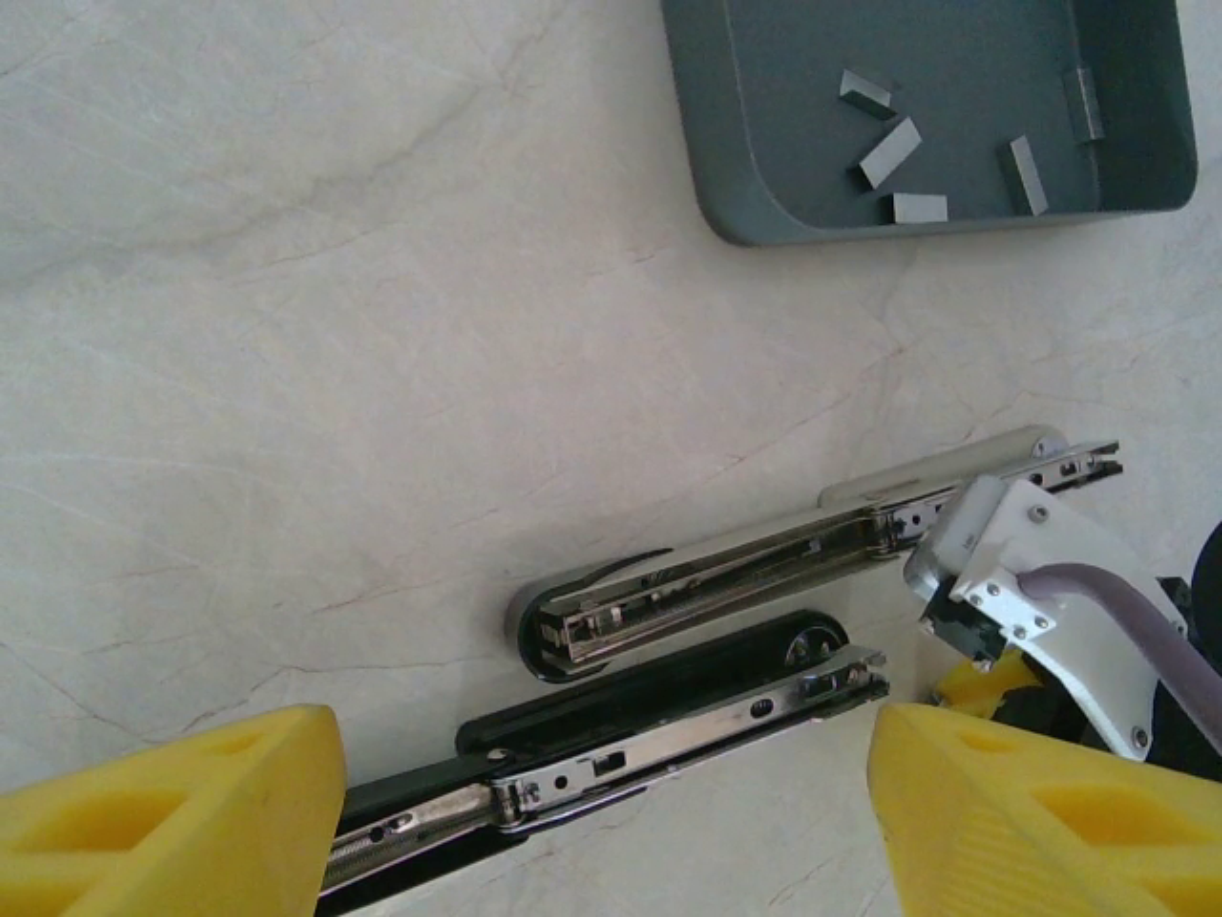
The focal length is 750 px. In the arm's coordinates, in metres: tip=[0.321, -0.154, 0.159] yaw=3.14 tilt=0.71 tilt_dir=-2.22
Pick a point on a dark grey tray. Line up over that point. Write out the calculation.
Dark grey tray: at (978, 67)
Where the gripper would land: (380, 624)
Gap right in the picture ≈ 0.262 m
Gap up in the picture ≈ 0.238 m
Picture right, in the arm's axes = (cos(yaw), sin(yaw)) = (cos(3.14), sin(3.14)) = (-1.000, 0.002)
Picture up, in the arm's axes = (-sin(yaw), cos(yaw)) = (-0.002, -1.000)
Move = gap right · picture right + gap up · picture up = 0.262 · (-1.000, 0.002) + 0.238 · (-0.002, -1.000) = (-0.262, -0.237) m
New position = tip + move = (0.321, -0.154) + (-0.262, -0.237) = (0.059, -0.391) m
Length of the move = √((-0.262)² + (-0.237)²) = 0.353 m
Lined up already (within 0.02 m)? 0.353 ≥ 0.02, so no
